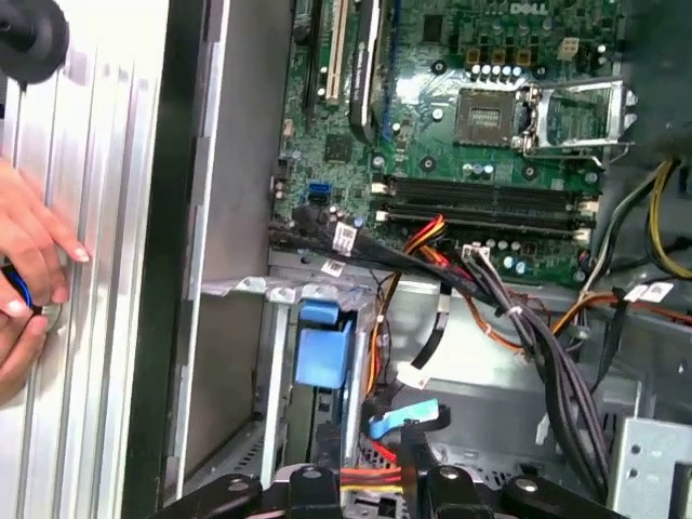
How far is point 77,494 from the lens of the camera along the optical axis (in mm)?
408

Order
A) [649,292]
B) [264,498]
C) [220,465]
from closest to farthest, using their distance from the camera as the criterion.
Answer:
[264,498] < [649,292] < [220,465]

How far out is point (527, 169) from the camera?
1.043 feet

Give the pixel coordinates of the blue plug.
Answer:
(407, 416)

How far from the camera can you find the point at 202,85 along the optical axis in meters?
0.197

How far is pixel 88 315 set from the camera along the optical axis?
15.82 inches

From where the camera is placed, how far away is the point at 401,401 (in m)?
0.352

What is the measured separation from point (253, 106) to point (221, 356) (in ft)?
0.565

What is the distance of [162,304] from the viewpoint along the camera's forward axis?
198 mm

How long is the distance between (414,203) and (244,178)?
127 millimetres

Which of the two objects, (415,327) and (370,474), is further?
(415,327)

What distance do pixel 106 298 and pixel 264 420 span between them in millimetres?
191

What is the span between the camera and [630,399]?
31.2 centimetres

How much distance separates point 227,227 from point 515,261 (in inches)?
8.17

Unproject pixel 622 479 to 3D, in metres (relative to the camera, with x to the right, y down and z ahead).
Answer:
(0.117, 0.091, 0.179)

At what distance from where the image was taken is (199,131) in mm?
199

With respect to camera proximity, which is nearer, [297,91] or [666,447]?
[666,447]

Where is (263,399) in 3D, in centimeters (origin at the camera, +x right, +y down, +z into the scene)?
(-6.9, 11.7, 36.8)
